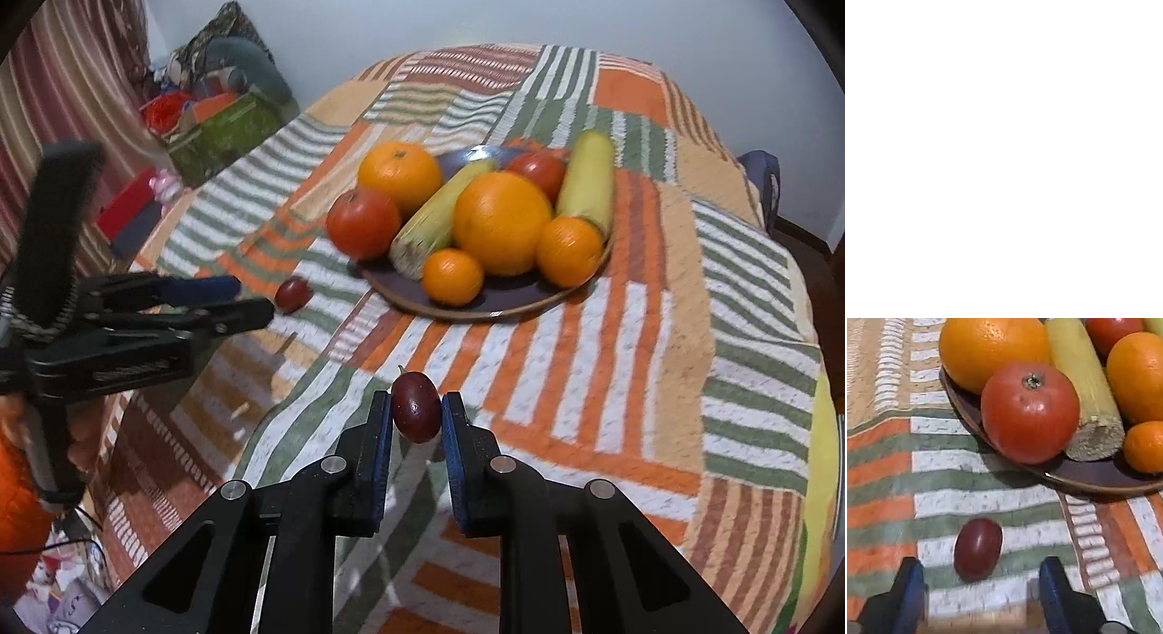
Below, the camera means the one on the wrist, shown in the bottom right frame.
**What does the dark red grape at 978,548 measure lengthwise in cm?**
Looks like 2.9 centimeters.

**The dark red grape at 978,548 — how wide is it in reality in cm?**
2.0 centimeters wide.

